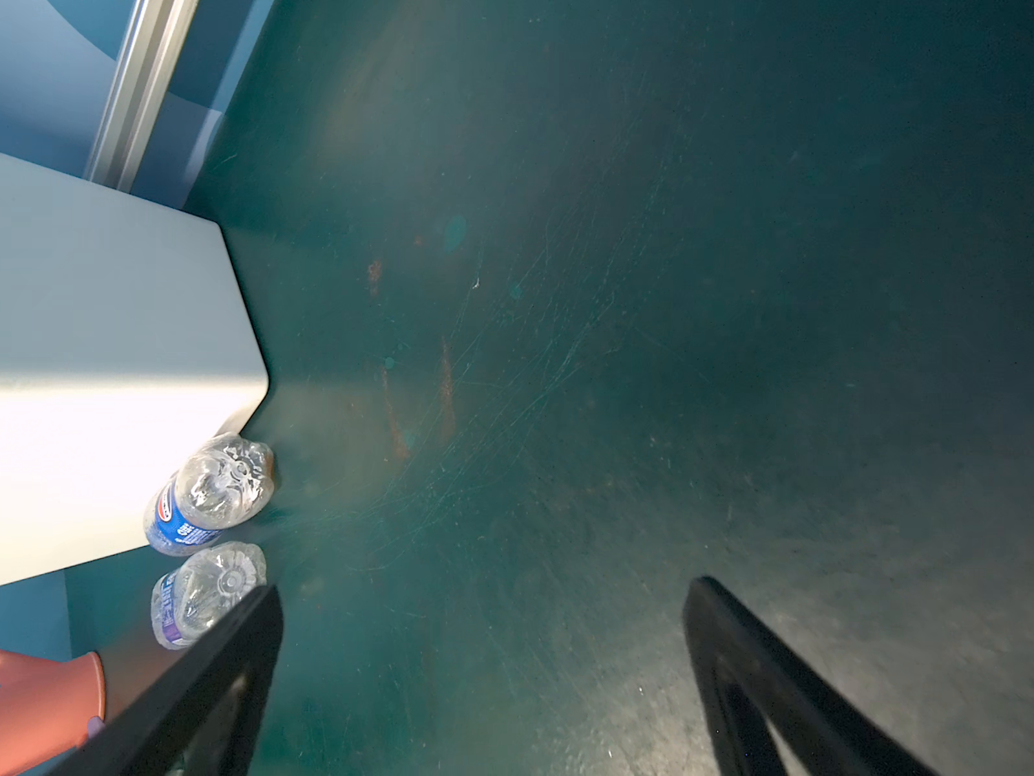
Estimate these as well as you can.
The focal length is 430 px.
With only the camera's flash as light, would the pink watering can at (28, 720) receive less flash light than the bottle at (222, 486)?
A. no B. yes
B
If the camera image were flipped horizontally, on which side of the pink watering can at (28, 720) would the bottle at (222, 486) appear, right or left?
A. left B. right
A
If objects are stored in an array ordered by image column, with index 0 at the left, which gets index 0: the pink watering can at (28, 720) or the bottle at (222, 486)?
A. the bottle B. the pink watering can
B
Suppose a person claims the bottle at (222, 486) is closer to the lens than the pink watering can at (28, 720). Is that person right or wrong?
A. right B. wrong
A
